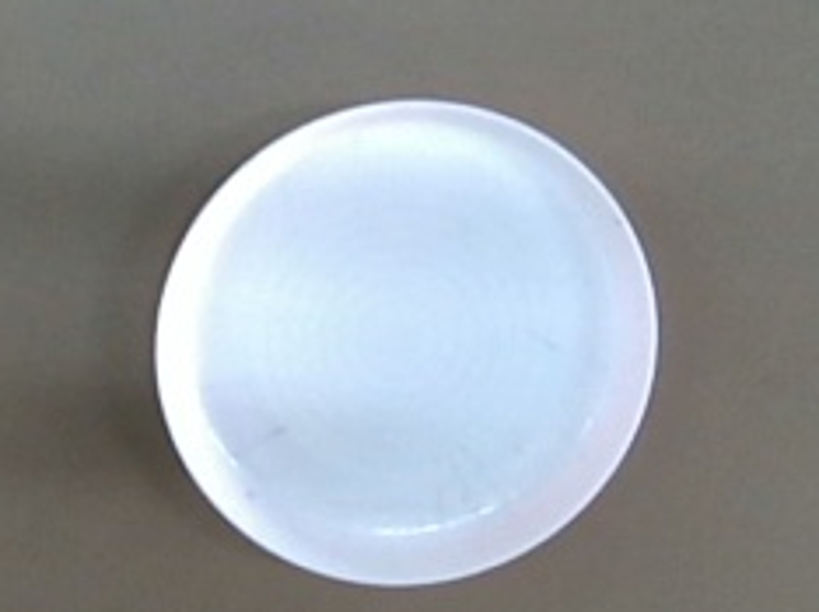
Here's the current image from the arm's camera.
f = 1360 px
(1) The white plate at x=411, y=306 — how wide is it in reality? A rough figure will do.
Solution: 18 cm.
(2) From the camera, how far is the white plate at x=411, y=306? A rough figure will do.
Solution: 50 cm.
